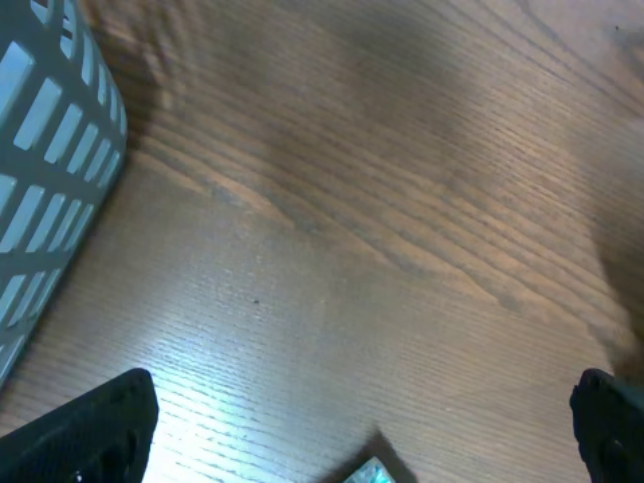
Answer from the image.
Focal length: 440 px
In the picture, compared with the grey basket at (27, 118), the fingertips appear lower.
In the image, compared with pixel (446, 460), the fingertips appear higher.
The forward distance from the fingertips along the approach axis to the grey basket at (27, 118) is 2.6 in.
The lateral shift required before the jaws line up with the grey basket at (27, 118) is 4.0 in left.
